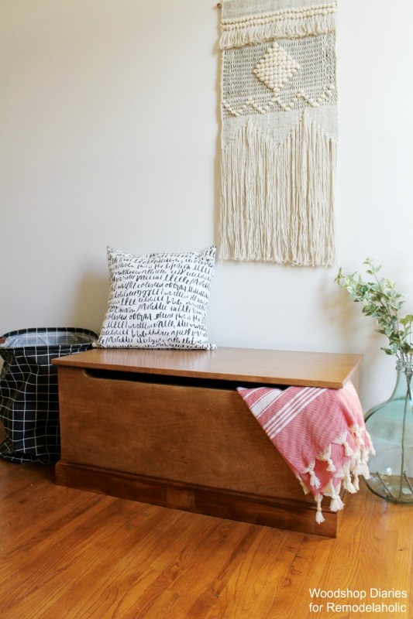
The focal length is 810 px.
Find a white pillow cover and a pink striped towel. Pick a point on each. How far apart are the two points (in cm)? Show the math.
White pillow cover: at (157, 301), depth ≈ 301.9 cm
Pink striped towel: at (315, 436), depth ≈ 247.6 cm
Gap across the image ≈ 66.0 cm
Depth gap = 301.9 − 247.6 = 54.3 cm
Straight-line distance = √(gap across the image² + depth gap²) = √(66.0² + 54.3²) = 85.5 cm
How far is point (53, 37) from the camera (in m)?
3.553
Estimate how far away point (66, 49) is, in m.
3.521
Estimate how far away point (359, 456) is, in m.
2.470
